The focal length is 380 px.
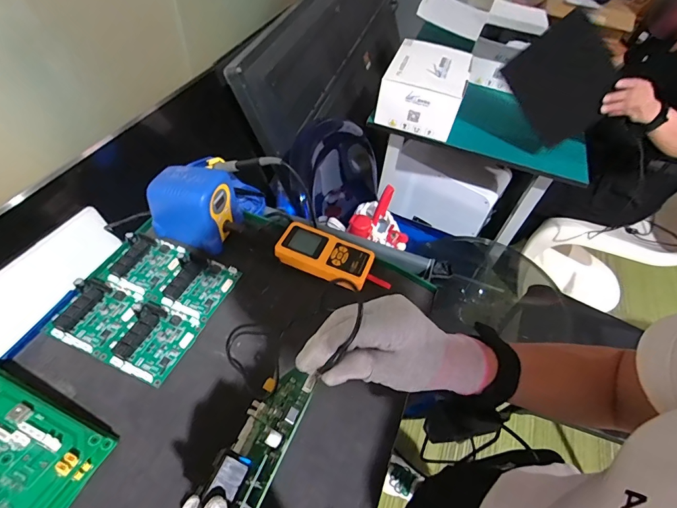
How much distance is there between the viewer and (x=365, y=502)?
1.279ft

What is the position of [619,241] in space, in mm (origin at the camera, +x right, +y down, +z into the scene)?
(875, -40, 1175)

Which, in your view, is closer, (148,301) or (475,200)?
(148,301)

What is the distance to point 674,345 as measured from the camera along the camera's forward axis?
0.841ft

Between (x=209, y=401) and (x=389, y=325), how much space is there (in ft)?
0.947

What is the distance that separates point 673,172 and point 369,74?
3.403ft

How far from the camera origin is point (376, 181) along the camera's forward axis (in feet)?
3.626

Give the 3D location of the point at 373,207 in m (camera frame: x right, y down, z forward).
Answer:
(0.101, -0.135, 1.099)

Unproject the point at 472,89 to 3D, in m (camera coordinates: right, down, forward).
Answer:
(0.415, -0.511, 1.168)

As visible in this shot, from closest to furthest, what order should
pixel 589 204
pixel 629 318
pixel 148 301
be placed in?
pixel 148 301
pixel 589 204
pixel 629 318

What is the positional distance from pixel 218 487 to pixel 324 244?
0.382 m

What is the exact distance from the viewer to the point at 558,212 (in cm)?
122.9

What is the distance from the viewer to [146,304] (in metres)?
0.495

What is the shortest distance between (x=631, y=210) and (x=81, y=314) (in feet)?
4.652

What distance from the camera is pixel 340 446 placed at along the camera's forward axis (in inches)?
16.61

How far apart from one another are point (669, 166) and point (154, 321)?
130.3cm

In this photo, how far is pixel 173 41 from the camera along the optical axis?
134.7cm

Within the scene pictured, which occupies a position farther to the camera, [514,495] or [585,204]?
[585,204]

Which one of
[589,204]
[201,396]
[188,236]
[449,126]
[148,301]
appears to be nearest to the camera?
[201,396]

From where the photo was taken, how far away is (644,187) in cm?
108.6

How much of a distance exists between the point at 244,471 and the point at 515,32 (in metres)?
1.435

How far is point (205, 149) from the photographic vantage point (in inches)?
56.82

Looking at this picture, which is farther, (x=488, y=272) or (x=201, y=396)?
(x=488, y=272)
